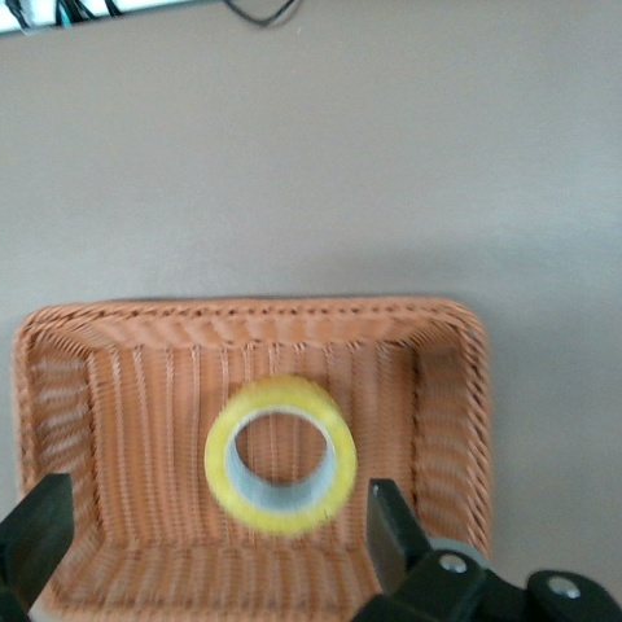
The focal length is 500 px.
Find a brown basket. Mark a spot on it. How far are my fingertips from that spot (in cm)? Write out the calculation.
Where the fingertips would meet: pixel (221, 506), depth ≈ 16.4 cm
Brown basket: pixel (123, 382), depth ≈ 42.7 cm
Ahead = object depth - fingertip depth = 42.7 - 16.4 = 26.3 cm
Right of the fingertips ≈ -10.0 cm
Down from the fingertips ≈ -0.6 cm
Distance = √(ahead² + right² + down²) = √(26.3² + (-10.0)² + (-0.6)²) = 28.1 cm
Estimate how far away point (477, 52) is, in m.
0.401
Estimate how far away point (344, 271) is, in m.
0.416
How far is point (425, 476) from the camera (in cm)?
41.0
